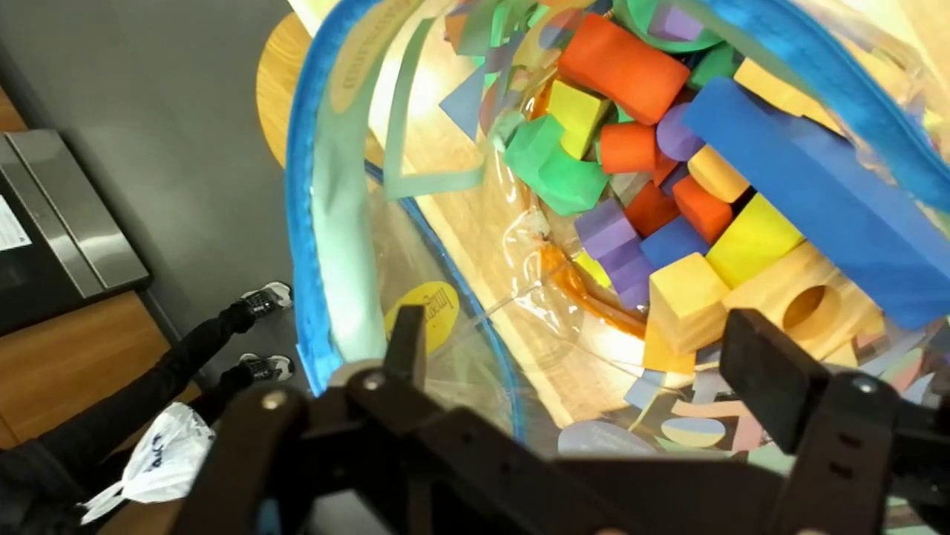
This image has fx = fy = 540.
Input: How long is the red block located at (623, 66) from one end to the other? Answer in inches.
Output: 3.0 inches.
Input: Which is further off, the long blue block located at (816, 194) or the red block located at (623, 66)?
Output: The red block.
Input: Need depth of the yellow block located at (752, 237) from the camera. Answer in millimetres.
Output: 337 millimetres.
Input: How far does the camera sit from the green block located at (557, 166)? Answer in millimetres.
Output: 434 millimetres.
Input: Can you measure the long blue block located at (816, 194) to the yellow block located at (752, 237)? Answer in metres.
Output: 0.055 metres.
